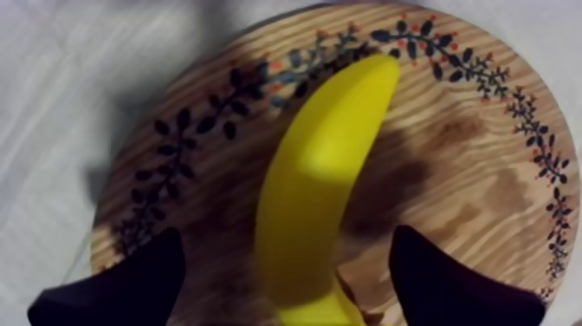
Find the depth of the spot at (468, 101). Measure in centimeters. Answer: 14.3 cm from the camera.
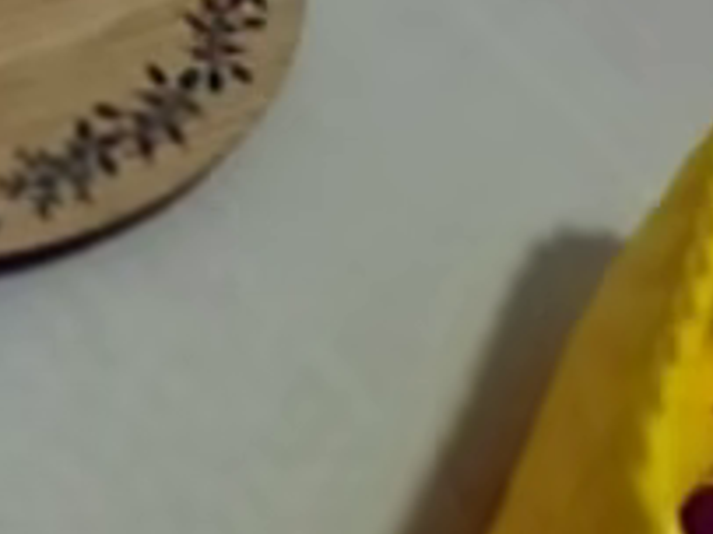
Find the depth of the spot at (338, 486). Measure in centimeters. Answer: 34.2 cm from the camera.
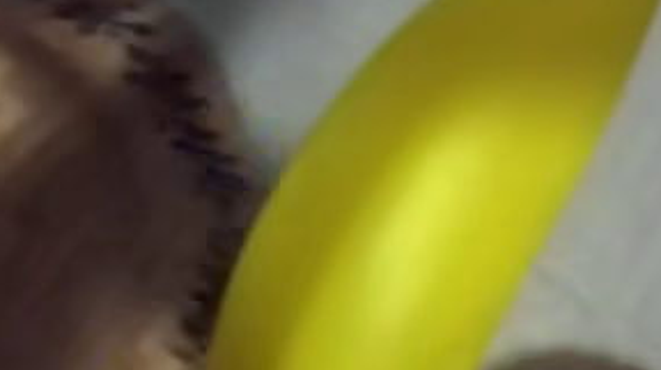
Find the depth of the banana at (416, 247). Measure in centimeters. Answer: 8.9 cm from the camera.
